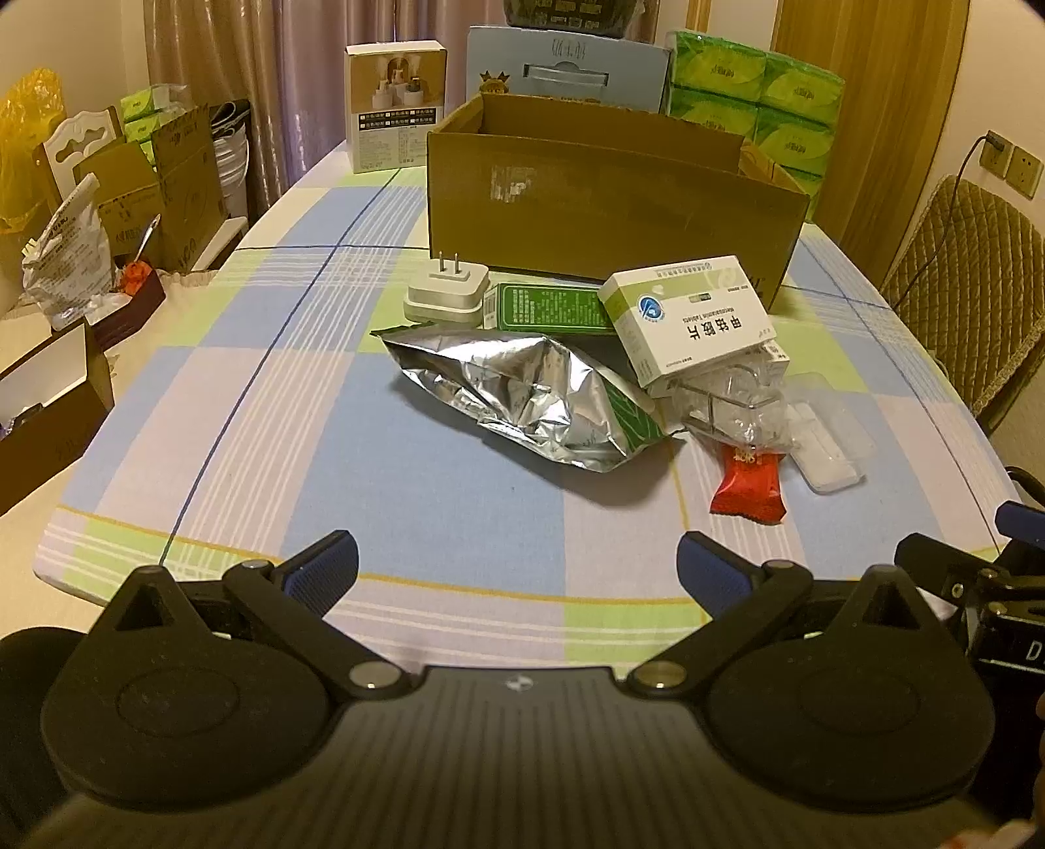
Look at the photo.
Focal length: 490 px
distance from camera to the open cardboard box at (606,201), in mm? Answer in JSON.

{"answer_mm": 373}

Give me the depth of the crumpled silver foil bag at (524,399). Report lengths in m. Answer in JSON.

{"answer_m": 0.277}

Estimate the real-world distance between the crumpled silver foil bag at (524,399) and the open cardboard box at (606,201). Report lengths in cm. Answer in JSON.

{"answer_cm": 20.6}

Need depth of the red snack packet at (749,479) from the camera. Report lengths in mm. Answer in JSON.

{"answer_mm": 261}

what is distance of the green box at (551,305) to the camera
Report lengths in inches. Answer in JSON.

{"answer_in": 12.1}

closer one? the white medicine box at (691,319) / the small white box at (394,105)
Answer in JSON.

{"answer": "white medicine box"}

